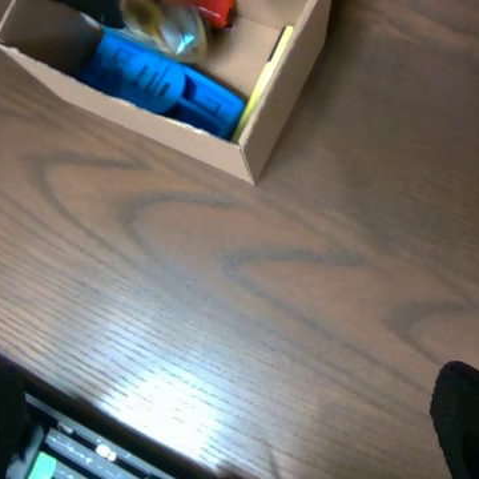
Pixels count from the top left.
[request] How far ahead of the fingertips, along the approach axis, is the box at [47, 37]? A rough figure will do.
[reply] Estimated 295 mm.
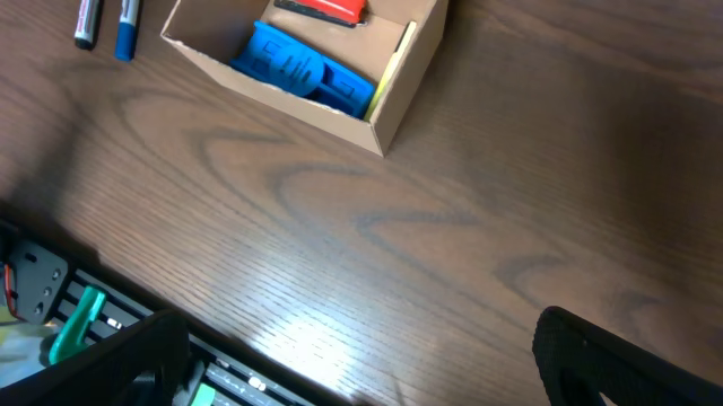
[request] How far ahead of the fingertips, along the approach axis, is the box at [209, 24]? A rough figure will do.
[reply] Estimated 296 mm.
